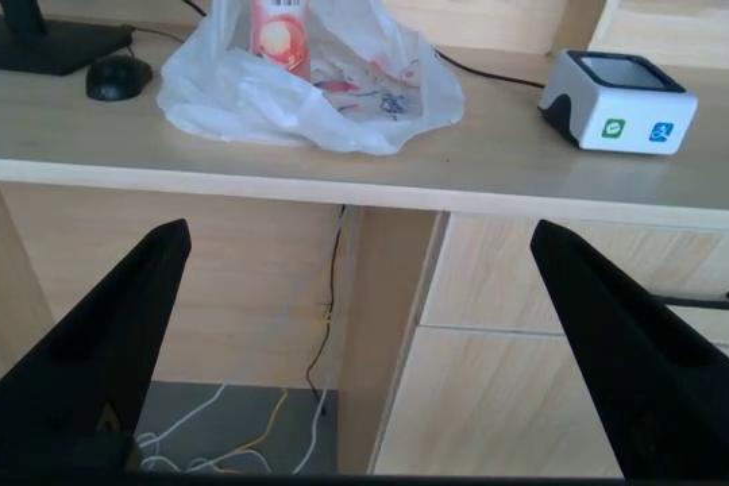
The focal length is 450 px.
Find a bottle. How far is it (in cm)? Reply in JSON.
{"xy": [280, 33], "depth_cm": 42.2}
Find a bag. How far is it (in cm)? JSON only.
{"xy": [381, 95], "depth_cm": 49.6}
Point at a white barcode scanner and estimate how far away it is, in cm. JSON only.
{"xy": [616, 105], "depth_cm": 40.5}
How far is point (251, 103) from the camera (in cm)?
33.2
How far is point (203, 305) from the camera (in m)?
1.103
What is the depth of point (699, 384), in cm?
7.7
